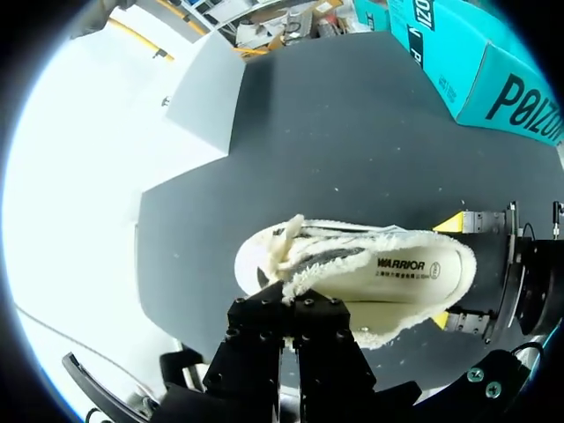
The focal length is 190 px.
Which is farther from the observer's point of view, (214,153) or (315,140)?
(214,153)

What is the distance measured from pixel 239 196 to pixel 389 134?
234 millimetres

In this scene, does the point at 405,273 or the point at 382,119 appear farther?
the point at 382,119

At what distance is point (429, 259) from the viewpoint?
144 millimetres

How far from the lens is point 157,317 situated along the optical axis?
35.3cm

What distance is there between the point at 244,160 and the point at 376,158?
0.651 ft

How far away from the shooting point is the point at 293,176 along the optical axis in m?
0.247

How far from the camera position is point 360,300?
168 millimetres

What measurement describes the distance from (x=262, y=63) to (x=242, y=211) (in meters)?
0.359

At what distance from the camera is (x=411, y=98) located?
189 mm

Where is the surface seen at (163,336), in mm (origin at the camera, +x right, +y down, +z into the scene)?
(-1038, 993, 1054)

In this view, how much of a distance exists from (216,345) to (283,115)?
0.418 metres

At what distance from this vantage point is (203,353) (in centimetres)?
27.3

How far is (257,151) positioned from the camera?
0.913 ft

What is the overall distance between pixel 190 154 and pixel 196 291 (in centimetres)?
24.4

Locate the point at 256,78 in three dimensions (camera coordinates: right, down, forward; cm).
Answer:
(-6.7, -29.8, 31.7)

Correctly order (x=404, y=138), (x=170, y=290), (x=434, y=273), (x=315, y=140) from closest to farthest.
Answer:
(x=434, y=273) < (x=404, y=138) < (x=315, y=140) < (x=170, y=290)

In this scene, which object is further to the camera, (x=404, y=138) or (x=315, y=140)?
(x=315, y=140)

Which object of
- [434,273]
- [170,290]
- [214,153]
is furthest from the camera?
[170,290]

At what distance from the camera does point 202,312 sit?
11.07 inches

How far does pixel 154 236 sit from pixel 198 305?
0.223 metres

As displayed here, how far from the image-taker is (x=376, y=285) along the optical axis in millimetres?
165

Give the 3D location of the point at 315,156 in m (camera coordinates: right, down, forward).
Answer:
(0.036, -0.081, 0.239)
